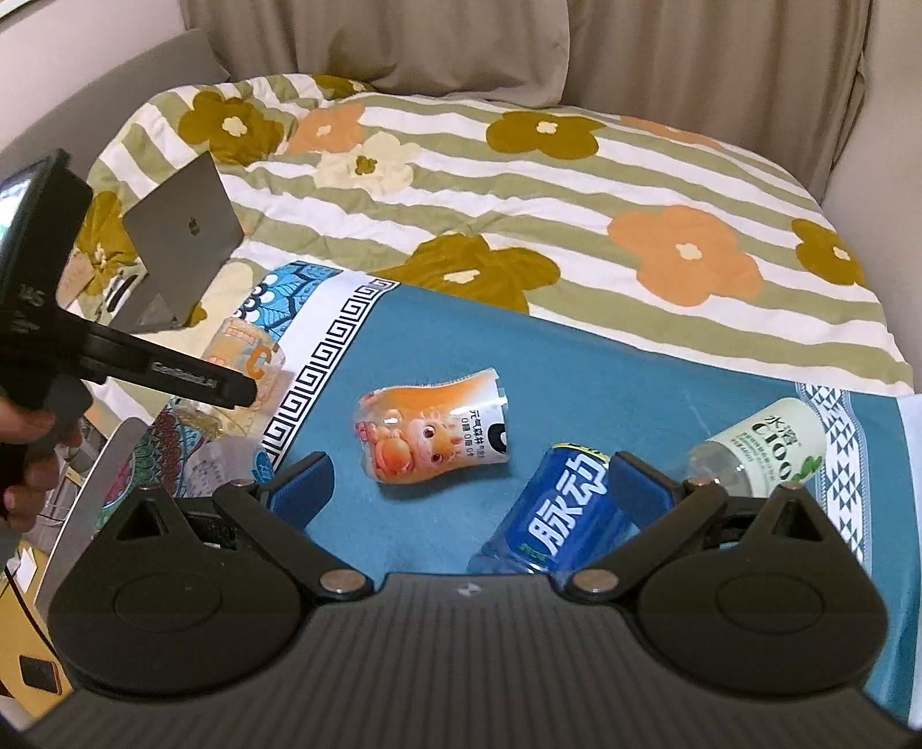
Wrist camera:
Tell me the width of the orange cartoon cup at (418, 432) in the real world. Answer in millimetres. 50 millimetres.
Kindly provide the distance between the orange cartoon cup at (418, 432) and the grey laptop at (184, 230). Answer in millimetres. 627 millimetres.
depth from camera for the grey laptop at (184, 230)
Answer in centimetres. 58.7 centimetres.
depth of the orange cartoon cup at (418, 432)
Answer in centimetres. 22.6 centimetres.
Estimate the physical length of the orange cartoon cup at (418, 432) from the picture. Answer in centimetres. 8.0 centimetres.
